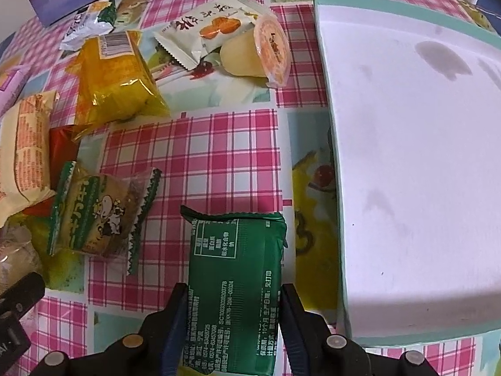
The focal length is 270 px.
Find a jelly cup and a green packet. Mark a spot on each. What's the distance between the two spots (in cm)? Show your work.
Jelly cup: pixel (262, 50), depth ≈ 13.1 cm
Green packet: pixel (235, 261), depth ≈ 11.4 cm
Gap in the image plane ≈ 11.4 cm
Depth gap = 13.1 - 11.4 = 1.7 cm
Straight-line distance = √(gap in the image plane² + depth gap²) = √(11.4² + 1.7²) = 11.5 cm
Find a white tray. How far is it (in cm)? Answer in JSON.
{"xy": [445, 173], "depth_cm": 12.4}
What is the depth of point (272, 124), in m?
0.156
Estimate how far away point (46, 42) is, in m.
0.264
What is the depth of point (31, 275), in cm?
14.2
